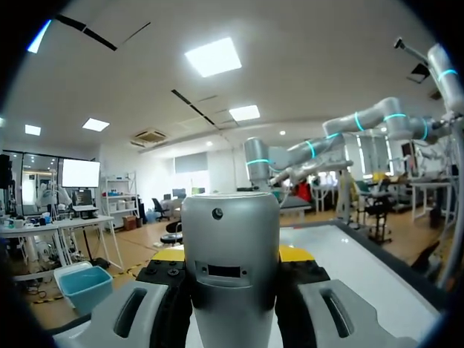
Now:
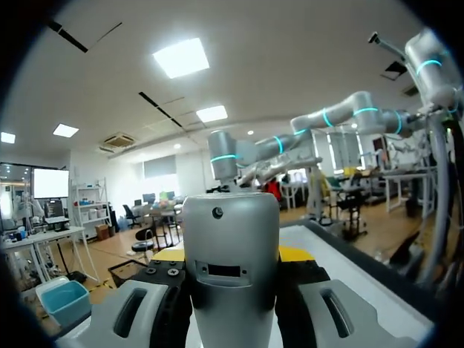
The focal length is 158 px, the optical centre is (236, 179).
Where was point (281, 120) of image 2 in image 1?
[313, 121]
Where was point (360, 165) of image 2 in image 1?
[389, 170]
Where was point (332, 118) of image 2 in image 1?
[363, 122]
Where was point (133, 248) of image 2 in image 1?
[161, 239]
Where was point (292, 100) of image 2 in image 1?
[323, 101]
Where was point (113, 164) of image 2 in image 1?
[144, 158]
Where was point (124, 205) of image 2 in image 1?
[153, 199]
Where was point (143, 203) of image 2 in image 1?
[173, 198]
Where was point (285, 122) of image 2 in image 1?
[317, 124]
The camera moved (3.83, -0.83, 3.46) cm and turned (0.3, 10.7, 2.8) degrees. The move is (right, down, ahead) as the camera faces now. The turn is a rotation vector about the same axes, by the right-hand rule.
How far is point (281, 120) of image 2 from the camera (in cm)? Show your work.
Match in image 1: (313, 121)
Lens distortion: too large to triangulate
Depth by eye ≈ 395.9 cm
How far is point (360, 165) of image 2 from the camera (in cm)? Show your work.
Match in image 1: (389, 170)
Lens distortion: too large to triangulate
Depth by eye ≈ 388.7 cm
